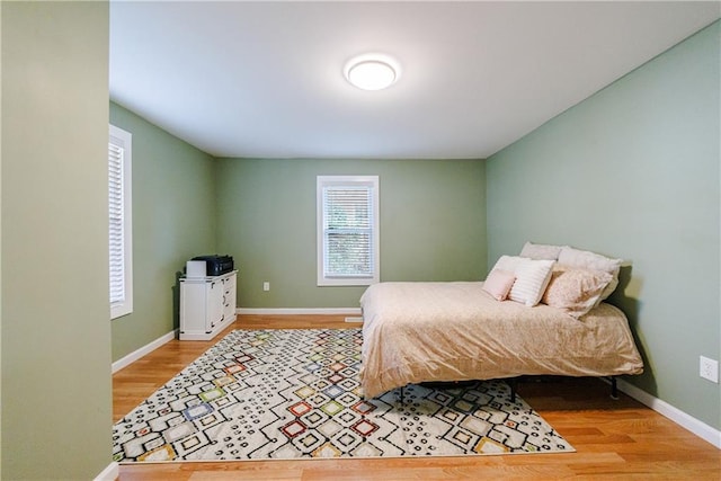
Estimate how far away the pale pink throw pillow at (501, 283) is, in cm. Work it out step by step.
Edges: (509, 271), (497, 300)
True size ~ 27.8 cm
Size in pixels = sqrt((509 - 497)**2 + (300 - 271)**2) = 31 px
Focal length ~ 290 px
Depth = focal length * true size / size in pixels = 290 * 27.8 / 31 = 260.1 cm
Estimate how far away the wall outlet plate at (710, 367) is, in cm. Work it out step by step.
Edges: (699, 356), (717, 382)
True size ~ 18.8 cm
Size in pixels = sqrt((717 - 699)**2 + (382 - 356)**2) = 32 px
Depth = focal length * true size / size in pixels = 290 * 18.8 / 32 = 170.4 cm
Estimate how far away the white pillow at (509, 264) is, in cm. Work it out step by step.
Edges: (493, 268), (529, 258)
True size ~ 36.6 cm
Size in pixels = sqrt((529 - 493)**2 + (268 - 258)**2) = 37 px
Depth = focal length * true size / size in pixels = 290 * 36.6 / 37 = 286.9 cm
